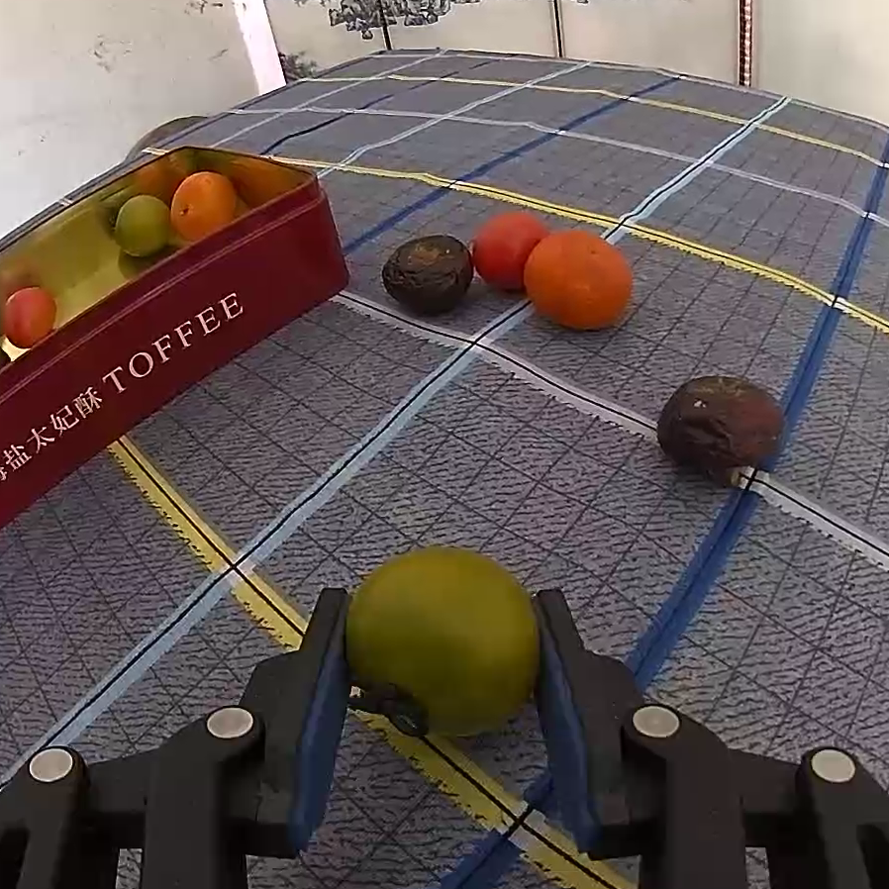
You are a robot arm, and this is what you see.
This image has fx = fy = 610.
Input: With the gripper fingers opening to 9 cm, is the green fruit at (442, 626) too wide to fit between them?
Output: nope
Input: When the green fruit at (442, 626) is moved over to the red fruit at (502, 250), does it end up farther from the camera or closer to it?
Output: farther
Input: relative to the green fruit at (442, 626), is the dark fruit at (431, 268) down or up in the photo
Output: up
Input: If the robot picked up the green fruit at (442, 626) and carried it over to the red fruit at (502, 250), would it move up or down in the image?
Output: up
Input: Depth check: is the green fruit at (442, 626) closer to or farther from the camera than the dark fruit at (431, 268) is? Answer closer or farther.
Output: closer
